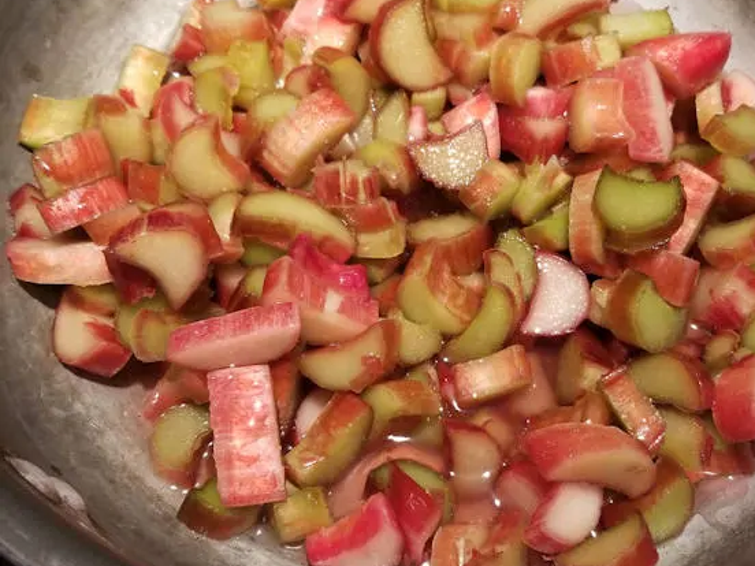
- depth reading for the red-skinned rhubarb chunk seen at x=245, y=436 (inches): 14.0
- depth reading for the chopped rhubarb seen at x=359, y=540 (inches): 13.9
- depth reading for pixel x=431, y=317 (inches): 14.8
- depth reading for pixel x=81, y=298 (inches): 14.9
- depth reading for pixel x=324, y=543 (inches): 14.0
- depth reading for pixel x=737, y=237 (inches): 15.7
